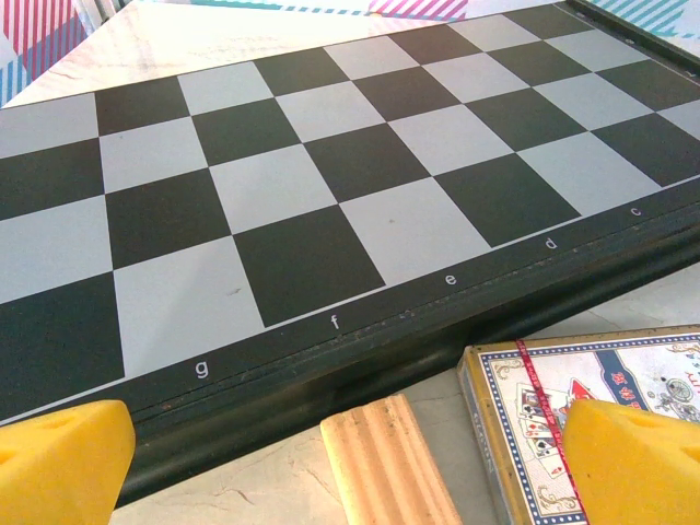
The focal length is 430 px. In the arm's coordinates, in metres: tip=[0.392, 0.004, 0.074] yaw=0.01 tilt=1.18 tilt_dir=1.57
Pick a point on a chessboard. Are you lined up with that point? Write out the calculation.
Chessboard: at (226, 235)
Going straight down, the gripper lands at: (343, 480)
Error right in the image ≈ -0.040 m
Error up in the image ≈ 0.070 m
Image right, in the arm's axes = (cos(yaw), sin(yaw)) = (cos(0.01), sin(0.01)) = (1.000, 0.010)
Image up, in the arm's axes = (-sin(yaw), cos(yaw)) = (-0.010, 1.000)
Move = error right × image right + error up × image up = -0.040 × (1.000, 0.010) + 0.070 × (-0.010, 1.000) = (-0.041, 0.070) m
New position = tip + move = (0.392, 0.004) + (-0.041, 0.070) = (0.351, 0.074) m
Length of the move = √((-0.041)² + 0.070²) = 0.081 m
Lined up (within 0.02 m)? 0.081 ≥ 0.02, so no
